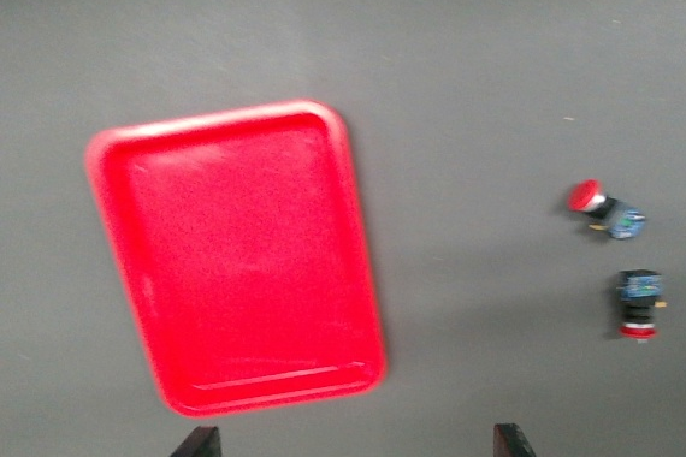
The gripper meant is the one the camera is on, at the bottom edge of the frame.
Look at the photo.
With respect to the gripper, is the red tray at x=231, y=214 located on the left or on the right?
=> left
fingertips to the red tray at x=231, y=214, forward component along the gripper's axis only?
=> 362 millimeters
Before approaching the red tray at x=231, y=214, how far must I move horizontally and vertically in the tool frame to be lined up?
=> left by 165 millimeters, up by 103 millimeters
